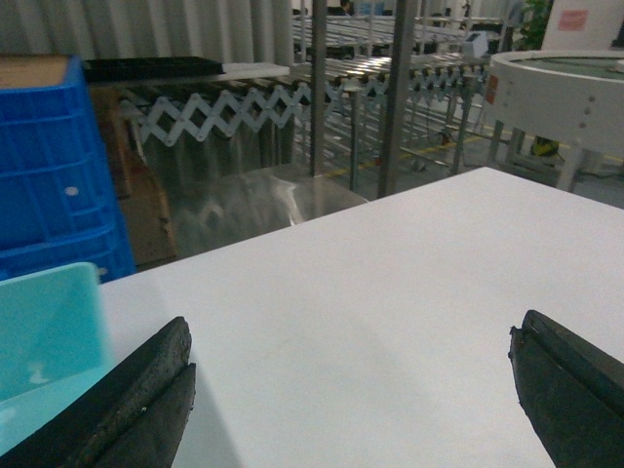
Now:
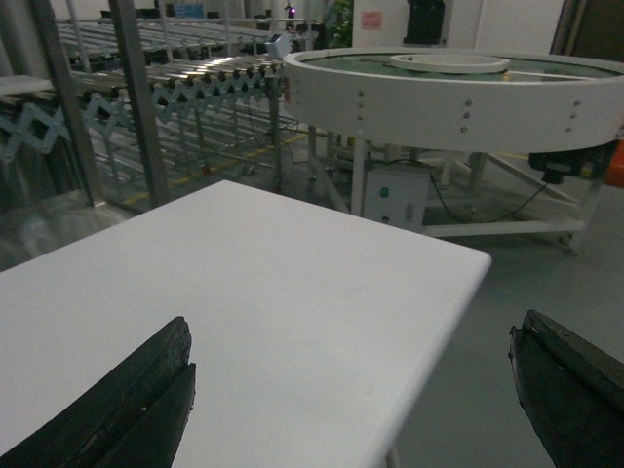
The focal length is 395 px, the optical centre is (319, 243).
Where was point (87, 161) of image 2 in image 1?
[318, 139]
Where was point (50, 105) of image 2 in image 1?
[292, 89]
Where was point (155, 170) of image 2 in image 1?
[391, 152]
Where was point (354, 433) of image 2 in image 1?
out of view
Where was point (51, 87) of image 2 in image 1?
[287, 73]
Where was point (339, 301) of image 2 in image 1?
out of view
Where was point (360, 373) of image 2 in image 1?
out of view
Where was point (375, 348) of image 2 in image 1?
out of view
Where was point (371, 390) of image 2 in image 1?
out of view
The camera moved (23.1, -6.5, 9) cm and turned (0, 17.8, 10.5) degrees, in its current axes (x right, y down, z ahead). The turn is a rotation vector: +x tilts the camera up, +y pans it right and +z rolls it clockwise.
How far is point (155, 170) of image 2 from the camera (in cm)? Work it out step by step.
Match in image 1: (391, 152)
Lens distortion: small
With the camera's turn undone = (391, 152) rotated by (0, -17.8, -10.5) degrees = (250, 152)
Parallax in x = 250 - 155 = 95 px
Pixels from centre = 250 - 319 = -69 px
Depth = (focal length * move right - pixels from centre * move ahead) / parallax = (395 * 23.1 - (-69) * 9) / 95 = (9124.5 - (-621)) / 95 = 9745.5 / 95 = 102.6 cm
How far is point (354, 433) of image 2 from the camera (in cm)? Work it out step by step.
Match in image 1: out of view, so can't triangulate
Depth ~ 31.5 cm
